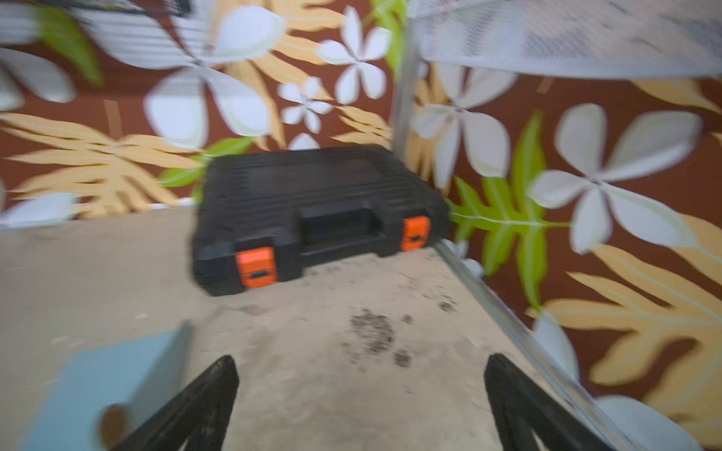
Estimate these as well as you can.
Before approaching the pale blue envelope, how far must I move horizontally and vertically to be lined up? Answer in a sentence. Move 25.9 cm left and 14.6 cm down to align with the pale blue envelope.
Determine if the end effector, advanced 21 cm along its pointing direction, would still be short of the pale blue envelope. Return a boolean. false
Which way is the tool case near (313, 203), left or right of the gripper jaws? Answer in a sentence. For the tool case, it's left.
Distance from the jaw tips to the tool case along the approach axis? Tell me briefly. 27.9 cm forward.
